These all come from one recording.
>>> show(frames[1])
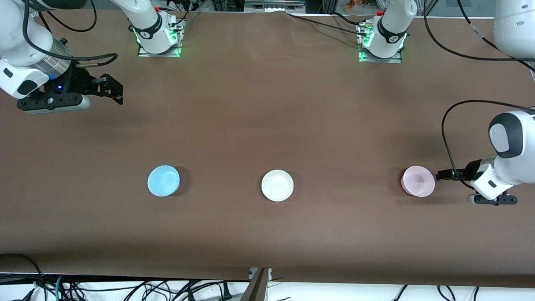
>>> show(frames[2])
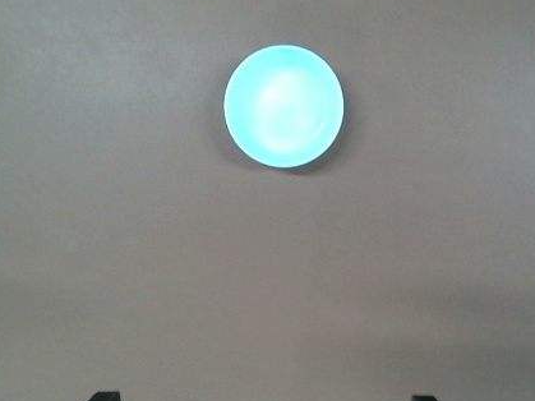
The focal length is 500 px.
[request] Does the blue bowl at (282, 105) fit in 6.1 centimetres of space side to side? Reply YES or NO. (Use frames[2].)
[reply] NO
